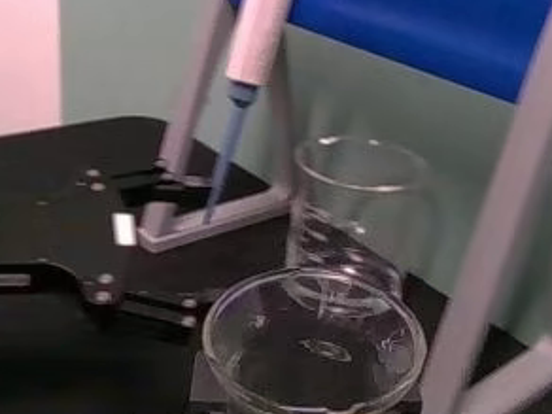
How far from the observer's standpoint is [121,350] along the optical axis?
1.612 ft

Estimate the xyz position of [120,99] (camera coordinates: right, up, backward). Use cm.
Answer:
(-20.3, 14.1, -95.8)

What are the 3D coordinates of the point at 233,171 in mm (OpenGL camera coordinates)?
(-43, 37, -757)

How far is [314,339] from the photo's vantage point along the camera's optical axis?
0.178 metres

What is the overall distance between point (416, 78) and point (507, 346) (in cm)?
20.8

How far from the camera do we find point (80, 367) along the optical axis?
475mm

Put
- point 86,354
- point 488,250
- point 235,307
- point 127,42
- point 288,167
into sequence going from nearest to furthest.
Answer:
1. point 235,307
2. point 488,250
3. point 86,354
4. point 288,167
5. point 127,42

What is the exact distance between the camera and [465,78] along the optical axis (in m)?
0.404

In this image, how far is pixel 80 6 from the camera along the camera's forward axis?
979 mm

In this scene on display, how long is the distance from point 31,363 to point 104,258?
147 millimetres

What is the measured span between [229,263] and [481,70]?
27.6 centimetres

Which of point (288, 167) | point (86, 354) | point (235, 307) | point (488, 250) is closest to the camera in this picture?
point (235, 307)

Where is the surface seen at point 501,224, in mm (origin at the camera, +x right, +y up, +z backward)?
(116, -8, -385)

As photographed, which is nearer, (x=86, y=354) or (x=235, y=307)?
(x=235, y=307)

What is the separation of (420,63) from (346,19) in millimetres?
65

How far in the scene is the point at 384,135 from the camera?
612 millimetres

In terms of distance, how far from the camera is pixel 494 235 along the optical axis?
389 mm

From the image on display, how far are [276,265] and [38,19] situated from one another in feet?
2.033

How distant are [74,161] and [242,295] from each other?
60.1cm

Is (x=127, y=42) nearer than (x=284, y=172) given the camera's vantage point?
No

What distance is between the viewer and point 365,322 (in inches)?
6.87

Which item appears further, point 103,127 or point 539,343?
point 103,127

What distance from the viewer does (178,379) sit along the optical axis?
18.65 inches
